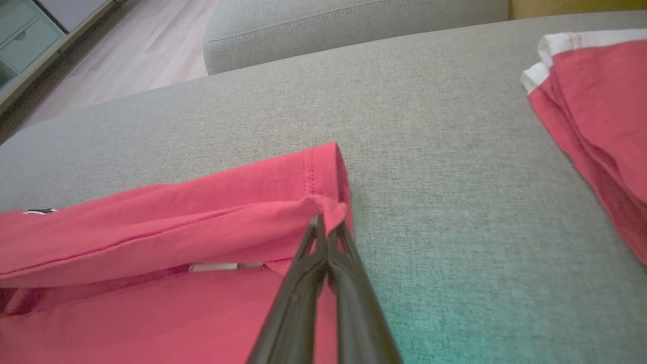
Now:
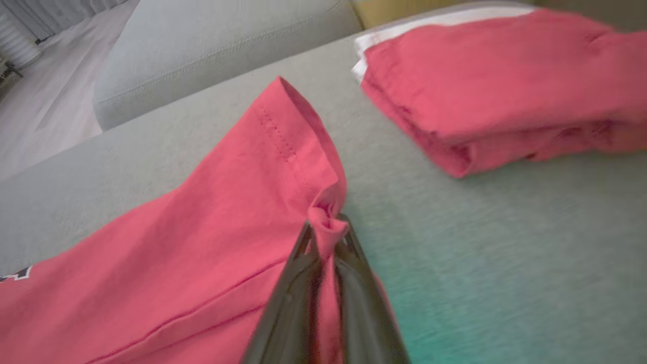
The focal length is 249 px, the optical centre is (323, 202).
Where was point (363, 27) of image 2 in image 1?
[511, 8]
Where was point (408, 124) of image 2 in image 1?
[594, 169]
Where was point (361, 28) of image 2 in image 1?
[509, 8]
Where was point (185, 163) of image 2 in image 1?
[295, 138]
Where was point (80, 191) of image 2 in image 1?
[185, 135]
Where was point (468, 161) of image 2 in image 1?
out of view
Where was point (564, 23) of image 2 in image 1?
out of view
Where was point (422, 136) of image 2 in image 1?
[611, 195]
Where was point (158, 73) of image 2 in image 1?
[272, 22]
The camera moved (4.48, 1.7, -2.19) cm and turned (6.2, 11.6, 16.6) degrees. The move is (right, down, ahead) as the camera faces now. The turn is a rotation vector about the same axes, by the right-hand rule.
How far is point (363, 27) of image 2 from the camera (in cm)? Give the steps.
Match in image 1: (511, 8)
Lens distortion: too large to triangulate
Depth by eye ≈ 47.6 cm
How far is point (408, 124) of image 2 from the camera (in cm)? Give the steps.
Match in image 1: (594, 169)
Lens distortion: too large to triangulate
Depth by eye ≈ 17.2 cm
